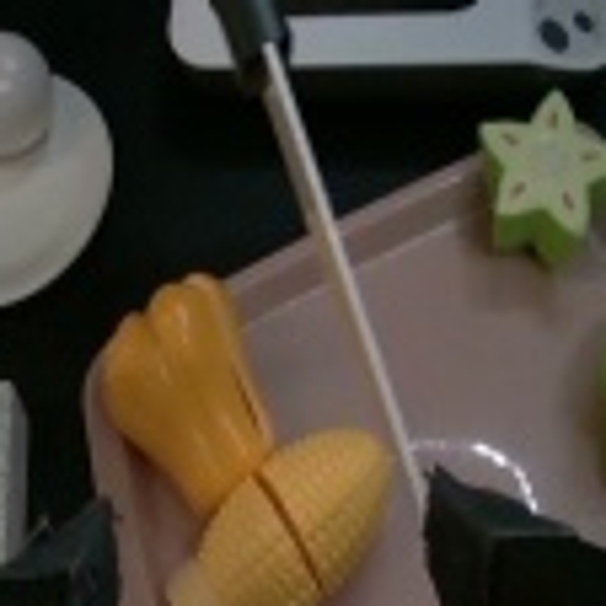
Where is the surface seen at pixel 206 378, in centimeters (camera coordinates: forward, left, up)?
(26.1, 3.0, -1.8)

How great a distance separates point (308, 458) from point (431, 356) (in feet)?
0.244

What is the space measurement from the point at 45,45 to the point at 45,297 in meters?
0.105

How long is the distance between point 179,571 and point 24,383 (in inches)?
3.88

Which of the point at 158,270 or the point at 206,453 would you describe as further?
the point at 158,270

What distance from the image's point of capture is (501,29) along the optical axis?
0.332 m

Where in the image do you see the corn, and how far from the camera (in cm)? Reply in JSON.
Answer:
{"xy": [286, 549], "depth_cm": 24.1}

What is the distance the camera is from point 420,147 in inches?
14.05

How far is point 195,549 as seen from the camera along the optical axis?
27.4cm

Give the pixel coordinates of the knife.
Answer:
(324, 238)

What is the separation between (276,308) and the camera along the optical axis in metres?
0.321

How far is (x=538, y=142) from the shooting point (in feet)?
1.024

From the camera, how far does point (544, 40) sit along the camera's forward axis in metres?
0.344

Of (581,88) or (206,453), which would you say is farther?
(581,88)

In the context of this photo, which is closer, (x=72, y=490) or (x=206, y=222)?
(x=72, y=490)

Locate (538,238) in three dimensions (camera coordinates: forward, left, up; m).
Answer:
(0.313, -0.084, 0.016)

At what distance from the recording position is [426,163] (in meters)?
0.353

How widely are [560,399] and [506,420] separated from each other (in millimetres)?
20

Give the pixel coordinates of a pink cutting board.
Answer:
[597, 528]

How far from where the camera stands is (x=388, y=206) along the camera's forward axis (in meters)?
0.329
